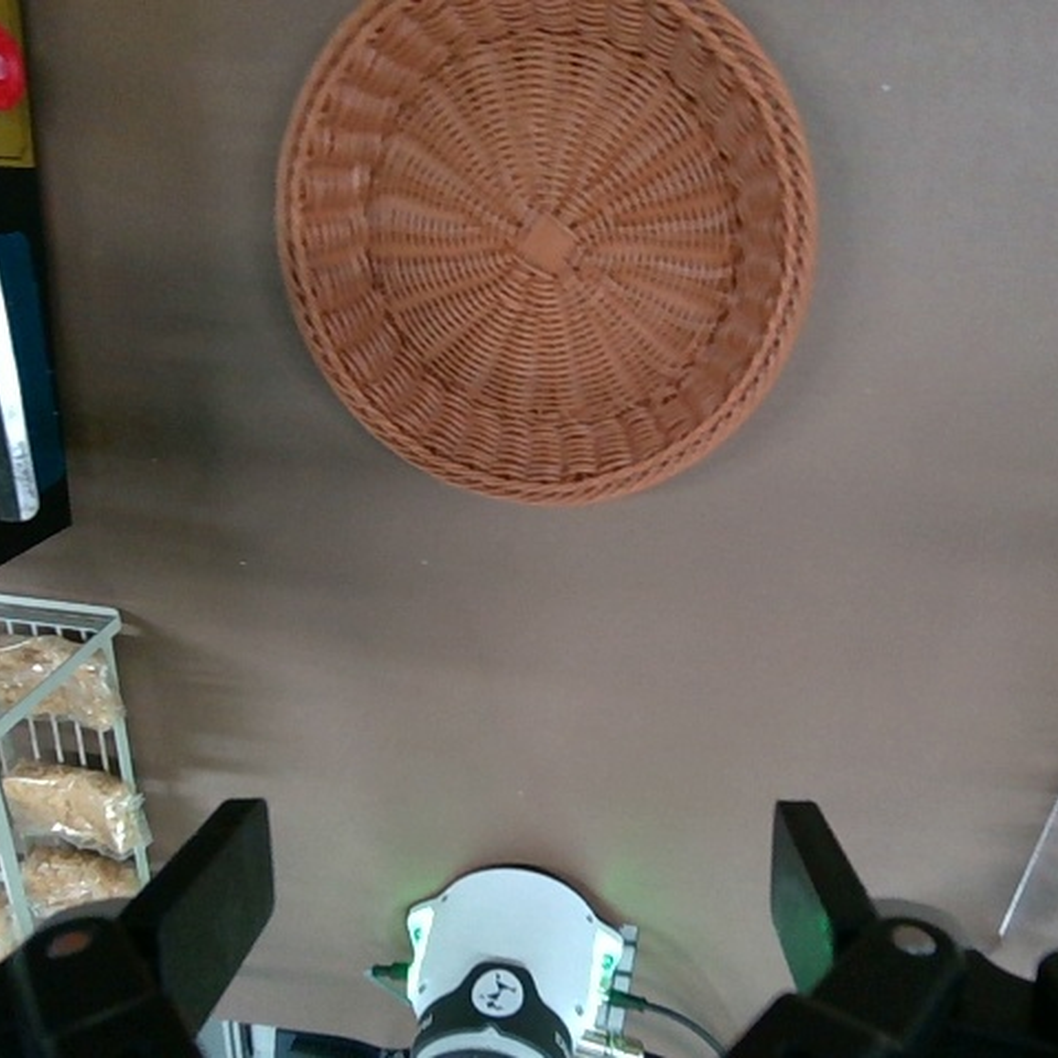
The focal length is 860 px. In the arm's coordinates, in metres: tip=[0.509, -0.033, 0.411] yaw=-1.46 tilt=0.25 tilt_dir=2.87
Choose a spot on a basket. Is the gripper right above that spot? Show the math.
Basket: pixel (549, 208)
Going straight down, the gripper lands at: (628, 378)
Offset right in the picture ≈ -0.045 m
Offset up in the picture ≈ 0.099 m
Picture right, in the arm's axes = (cos(yaw), sin(yaw)) = (cos(-1.46), sin(-1.46)) = (0.111, -0.994)
Picture up, in the arm's axes = (-sin(yaw), cos(yaw)) = (0.994, 0.111)
Move = offset right × picture right + offset up × picture up = -0.045 × (0.111, -0.994) + 0.099 × (0.994, 0.111) = (0.093, 0.056) m
New position = tip + move = (0.509, -0.033) + (0.093, 0.056) = (0.602, 0.023) m
Distance to move = √(0.093² + 0.056²) = 0.109 m
Lined up (within 0.02 m)? 0.109 ≥ 0.02, so no
